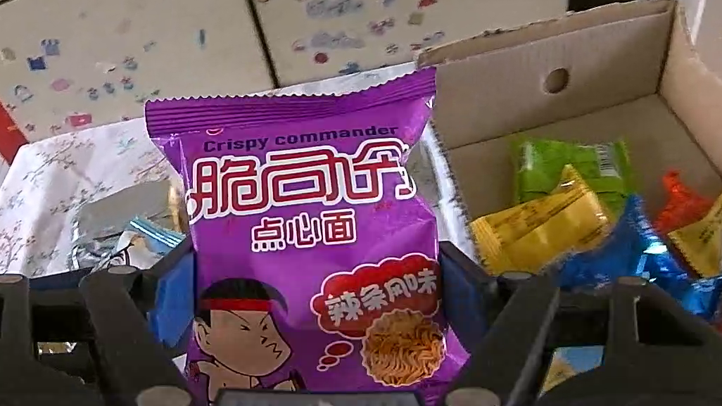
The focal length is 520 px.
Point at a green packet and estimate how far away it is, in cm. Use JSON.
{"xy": [540, 161], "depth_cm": 29.6}
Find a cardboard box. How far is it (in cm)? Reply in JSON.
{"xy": [610, 72], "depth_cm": 31.7}
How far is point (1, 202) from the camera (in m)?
0.424
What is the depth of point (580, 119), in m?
0.334
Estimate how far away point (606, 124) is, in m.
0.326
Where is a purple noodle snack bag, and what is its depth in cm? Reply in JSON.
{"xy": [317, 272], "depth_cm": 12.0}
